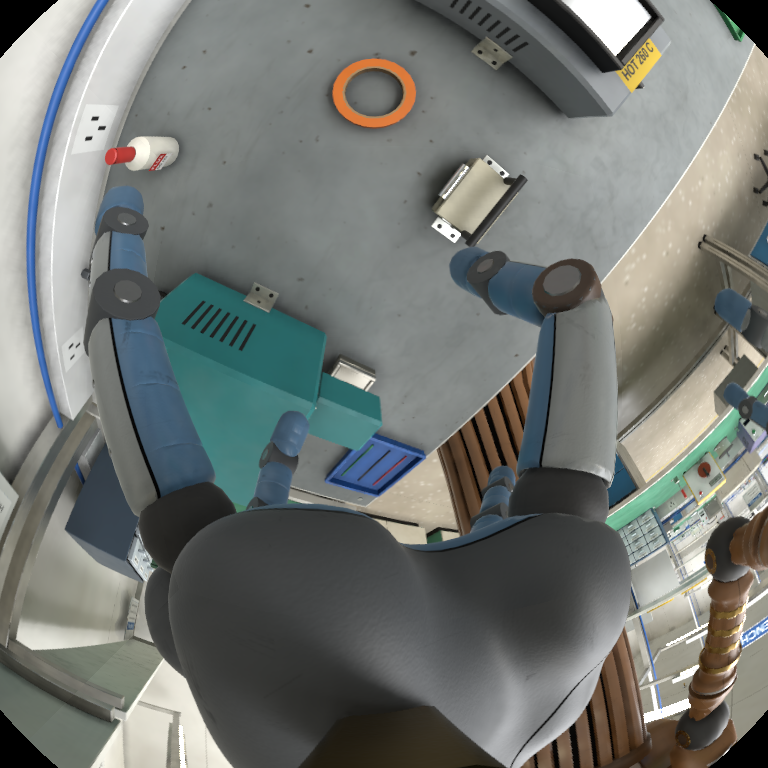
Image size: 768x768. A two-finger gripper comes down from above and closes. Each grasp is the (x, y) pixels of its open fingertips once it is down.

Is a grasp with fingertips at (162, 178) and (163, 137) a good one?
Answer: No

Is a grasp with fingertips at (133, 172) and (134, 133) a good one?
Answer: Yes

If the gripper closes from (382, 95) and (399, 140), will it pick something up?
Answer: Yes

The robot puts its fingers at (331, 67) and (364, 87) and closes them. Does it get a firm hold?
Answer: Yes

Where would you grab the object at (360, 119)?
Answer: [[389, 96], [424, 101]]

